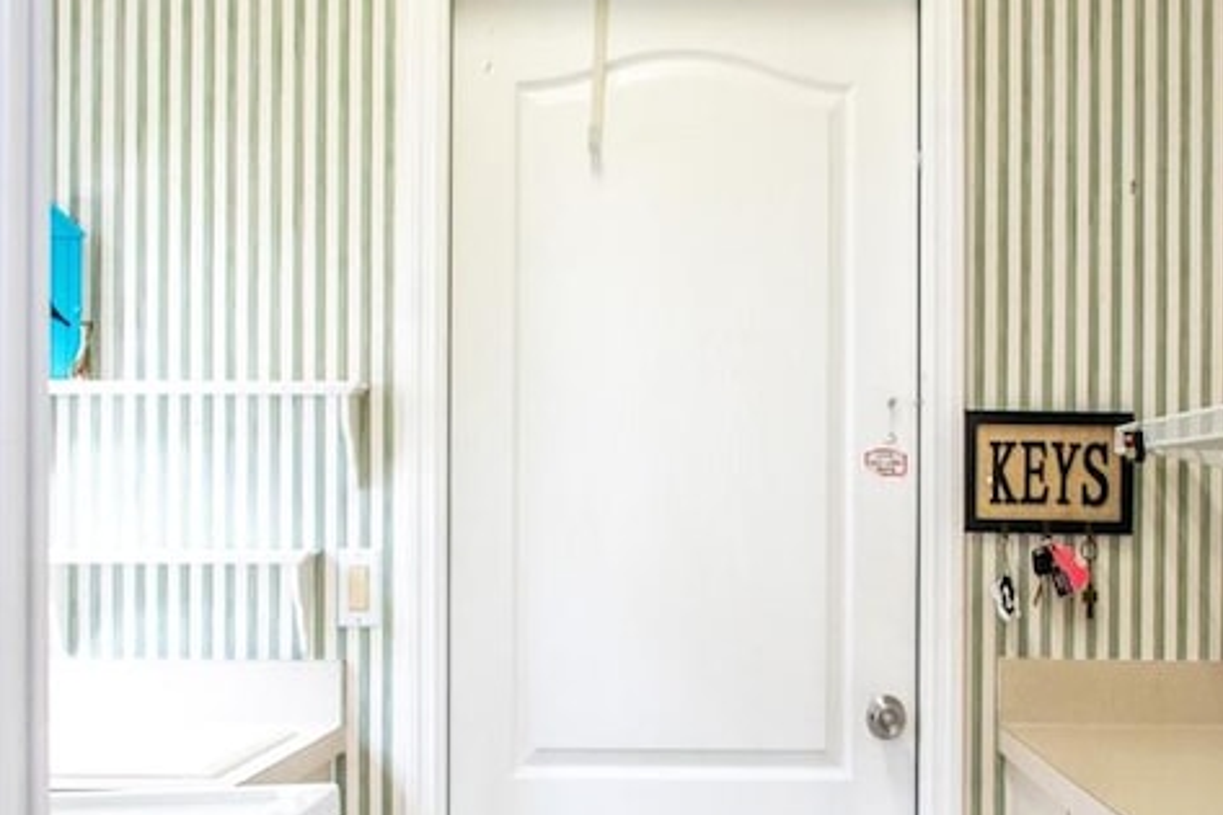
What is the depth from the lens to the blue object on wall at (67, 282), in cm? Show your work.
Edges: (64, 207), (63, 381)
Actual size across the line of sight ~ 26.0 cm
Apparent size = sqrt((64 - 63)**2 + (381 - 207)**2) = 174 px
Focal length ~ 2230 px
Depth = focal length * actual size / apparent size = 2230 * 26.0 / 174 = 333.2 cm
